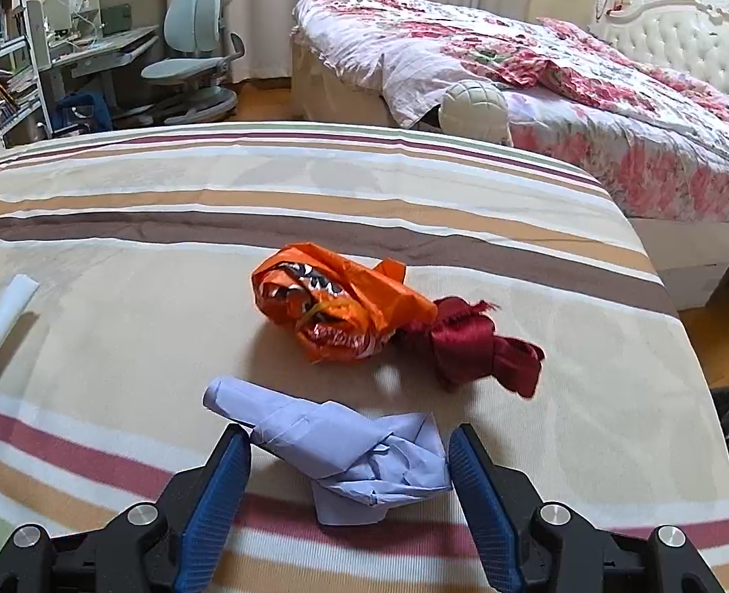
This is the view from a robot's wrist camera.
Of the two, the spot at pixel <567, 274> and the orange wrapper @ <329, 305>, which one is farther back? the spot at pixel <567, 274>
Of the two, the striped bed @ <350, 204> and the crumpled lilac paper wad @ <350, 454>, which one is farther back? the striped bed
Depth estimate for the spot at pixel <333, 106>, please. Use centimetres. 130.4 centimetres
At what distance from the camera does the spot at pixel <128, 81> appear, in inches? 82.8 inches
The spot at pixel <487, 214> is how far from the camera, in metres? 0.247 metres
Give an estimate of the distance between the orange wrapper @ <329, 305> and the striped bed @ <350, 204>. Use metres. 0.125 metres
